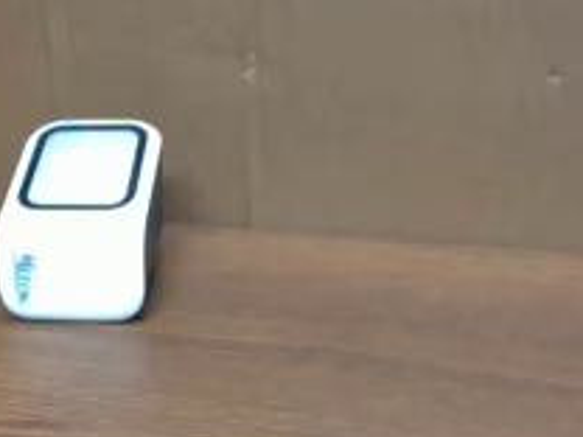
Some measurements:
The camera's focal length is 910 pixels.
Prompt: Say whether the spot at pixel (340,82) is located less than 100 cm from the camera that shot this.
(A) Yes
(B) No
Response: A

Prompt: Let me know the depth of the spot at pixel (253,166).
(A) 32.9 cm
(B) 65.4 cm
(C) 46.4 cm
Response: B

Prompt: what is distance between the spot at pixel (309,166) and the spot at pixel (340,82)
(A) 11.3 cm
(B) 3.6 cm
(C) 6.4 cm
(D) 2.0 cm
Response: C

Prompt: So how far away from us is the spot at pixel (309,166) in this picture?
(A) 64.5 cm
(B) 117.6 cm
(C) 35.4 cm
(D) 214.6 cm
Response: A

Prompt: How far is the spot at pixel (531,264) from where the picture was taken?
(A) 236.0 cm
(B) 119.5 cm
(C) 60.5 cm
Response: C

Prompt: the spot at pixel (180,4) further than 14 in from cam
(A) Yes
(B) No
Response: A

